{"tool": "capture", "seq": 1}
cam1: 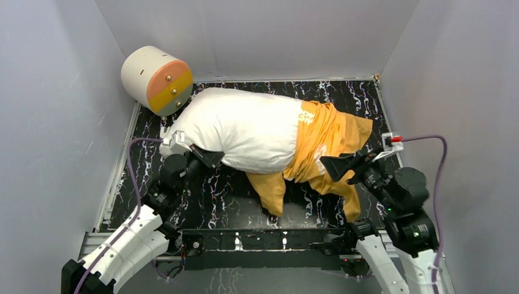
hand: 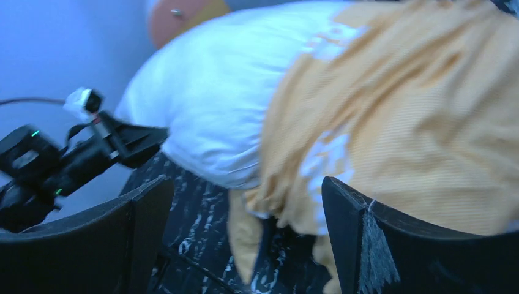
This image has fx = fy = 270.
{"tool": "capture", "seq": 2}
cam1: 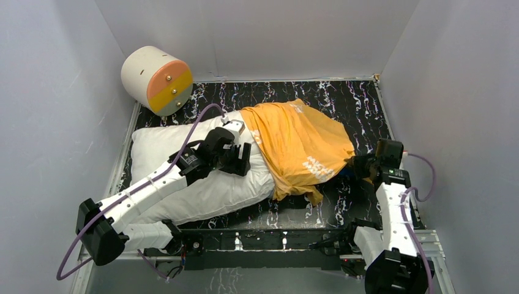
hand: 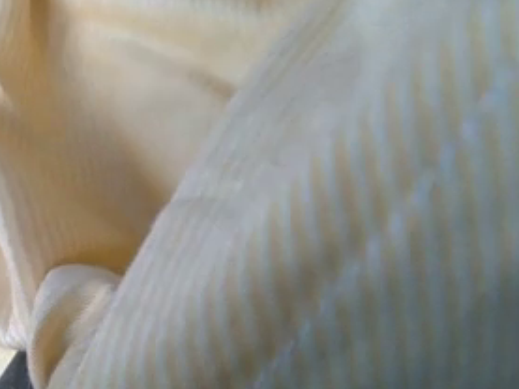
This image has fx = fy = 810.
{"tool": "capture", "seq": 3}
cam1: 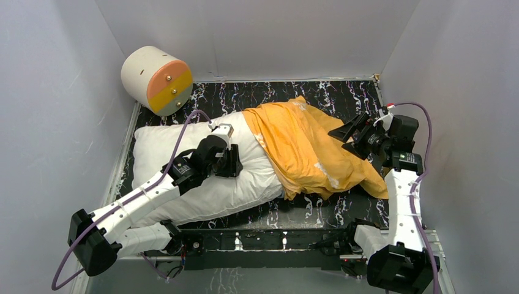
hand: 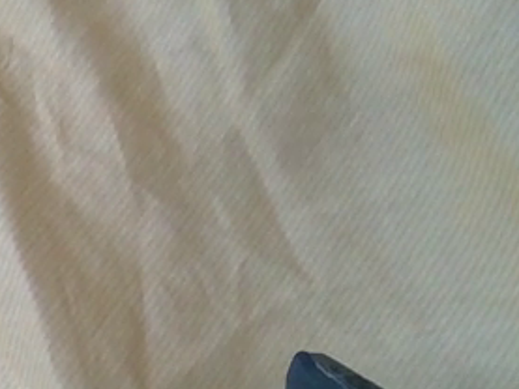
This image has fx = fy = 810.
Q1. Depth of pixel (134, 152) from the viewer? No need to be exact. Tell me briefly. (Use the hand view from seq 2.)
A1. Somewhere near 24 cm.

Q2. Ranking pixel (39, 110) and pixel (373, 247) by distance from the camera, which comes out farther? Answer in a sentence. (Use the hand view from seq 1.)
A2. Pixel (39, 110) lies farther out.

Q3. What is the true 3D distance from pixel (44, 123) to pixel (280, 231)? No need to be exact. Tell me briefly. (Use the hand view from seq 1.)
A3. Best guess: 69 cm.

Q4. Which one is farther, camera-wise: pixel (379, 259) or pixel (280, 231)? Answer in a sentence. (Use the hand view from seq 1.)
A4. I think pixel (280, 231).

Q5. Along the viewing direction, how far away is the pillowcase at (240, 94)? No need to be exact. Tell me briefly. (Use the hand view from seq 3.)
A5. About 25 cm from the camera.

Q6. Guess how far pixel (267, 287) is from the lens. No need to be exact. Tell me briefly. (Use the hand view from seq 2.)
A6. Roughly 13 cm.

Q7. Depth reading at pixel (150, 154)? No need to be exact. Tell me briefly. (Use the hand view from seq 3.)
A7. 25 cm or so.

